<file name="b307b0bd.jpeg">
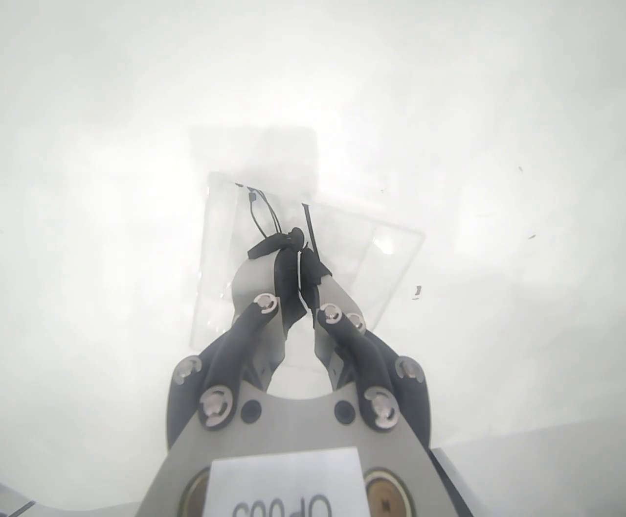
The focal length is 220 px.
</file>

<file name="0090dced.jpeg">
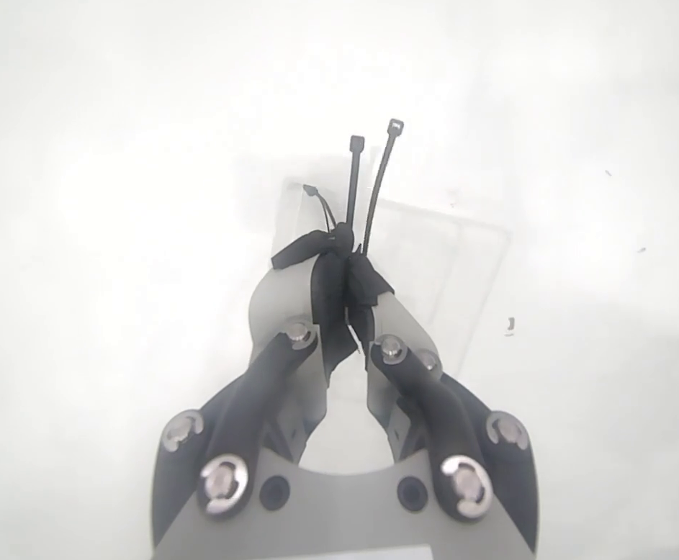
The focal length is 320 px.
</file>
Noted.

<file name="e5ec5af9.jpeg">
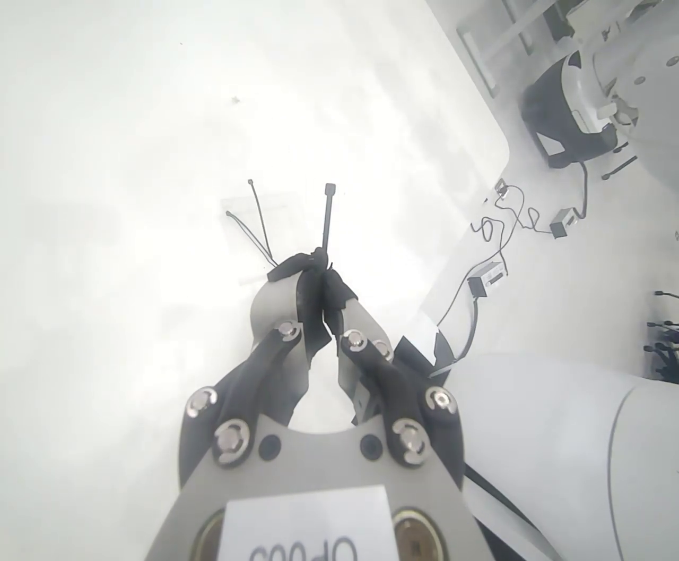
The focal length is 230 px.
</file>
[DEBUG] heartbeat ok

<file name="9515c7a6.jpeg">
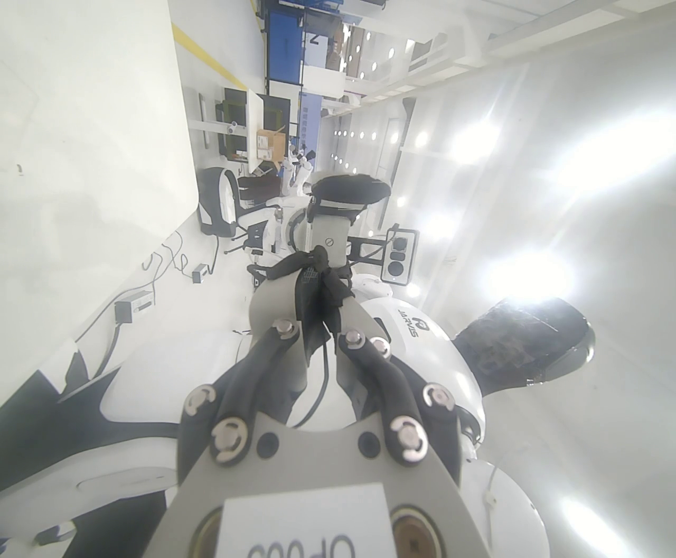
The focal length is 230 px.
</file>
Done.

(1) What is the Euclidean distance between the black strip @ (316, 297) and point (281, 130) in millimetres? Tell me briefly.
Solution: Close to 3092 millimetres.
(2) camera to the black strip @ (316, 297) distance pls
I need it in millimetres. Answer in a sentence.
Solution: That's 124 millimetres.
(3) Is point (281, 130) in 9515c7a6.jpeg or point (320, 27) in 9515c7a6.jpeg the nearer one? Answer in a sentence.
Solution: It looks like point (281, 130) in 9515c7a6.jpeg is nearer.
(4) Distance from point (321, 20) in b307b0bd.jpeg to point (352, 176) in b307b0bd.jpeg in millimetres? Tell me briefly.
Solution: Close to 70 millimetres.
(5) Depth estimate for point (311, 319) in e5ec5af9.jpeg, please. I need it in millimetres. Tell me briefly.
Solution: Maybe 114 millimetres.
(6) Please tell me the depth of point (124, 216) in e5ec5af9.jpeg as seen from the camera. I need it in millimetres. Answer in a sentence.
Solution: That's 257 millimetres.
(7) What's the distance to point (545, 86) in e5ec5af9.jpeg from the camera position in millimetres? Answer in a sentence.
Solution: That's 1645 millimetres.
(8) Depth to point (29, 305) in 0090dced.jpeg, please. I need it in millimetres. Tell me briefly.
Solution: Looks like 192 millimetres.
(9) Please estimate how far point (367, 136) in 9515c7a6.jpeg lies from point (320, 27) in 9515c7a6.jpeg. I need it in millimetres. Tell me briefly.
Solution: Just about 2536 millimetres.
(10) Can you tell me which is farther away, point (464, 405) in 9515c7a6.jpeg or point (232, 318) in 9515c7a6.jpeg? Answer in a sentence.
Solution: My answer is point (232, 318) in 9515c7a6.jpeg.
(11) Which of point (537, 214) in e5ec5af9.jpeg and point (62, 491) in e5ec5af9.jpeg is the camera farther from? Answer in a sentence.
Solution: Point (537, 214) in e5ec5af9.jpeg is farther.
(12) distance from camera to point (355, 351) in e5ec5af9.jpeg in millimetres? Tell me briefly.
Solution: Around 89 millimetres.
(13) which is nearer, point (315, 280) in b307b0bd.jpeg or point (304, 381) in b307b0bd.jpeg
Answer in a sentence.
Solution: Point (315, 280) in b307b0bd.jpeg is closest.
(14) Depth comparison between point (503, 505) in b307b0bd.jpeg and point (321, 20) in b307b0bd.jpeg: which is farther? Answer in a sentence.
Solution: Point (503, 505) in b307b0bd.jpeg is further away.
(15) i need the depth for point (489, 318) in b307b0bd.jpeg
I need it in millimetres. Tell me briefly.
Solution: 168 millimetres.
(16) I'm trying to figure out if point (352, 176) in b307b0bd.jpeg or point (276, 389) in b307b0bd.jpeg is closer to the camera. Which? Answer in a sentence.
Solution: I'd say point (352, 176) in b307b0bd.jpeg.
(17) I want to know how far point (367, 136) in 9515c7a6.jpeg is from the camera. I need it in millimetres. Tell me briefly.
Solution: Roughly 6469 millimetres from the viewpoint.
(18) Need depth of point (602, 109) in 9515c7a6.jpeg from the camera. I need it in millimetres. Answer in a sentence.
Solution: It's about 2805 millimetres away.
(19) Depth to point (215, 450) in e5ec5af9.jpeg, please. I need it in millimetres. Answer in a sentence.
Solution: It's about 58 millimetres away.
